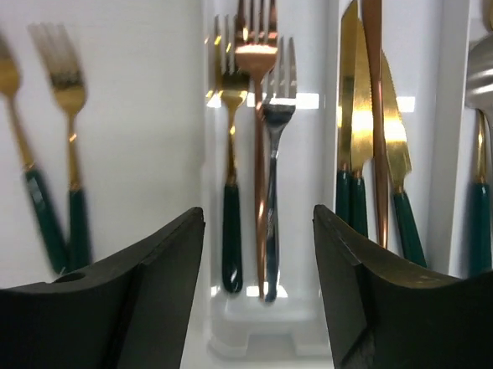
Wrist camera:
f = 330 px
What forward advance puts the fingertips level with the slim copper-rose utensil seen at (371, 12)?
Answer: 143mm forward.
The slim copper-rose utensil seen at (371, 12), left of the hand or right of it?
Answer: Right, I think.
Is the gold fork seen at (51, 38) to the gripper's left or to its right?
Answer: Left, no doubt.
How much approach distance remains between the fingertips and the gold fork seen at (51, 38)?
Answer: It's 132mm.
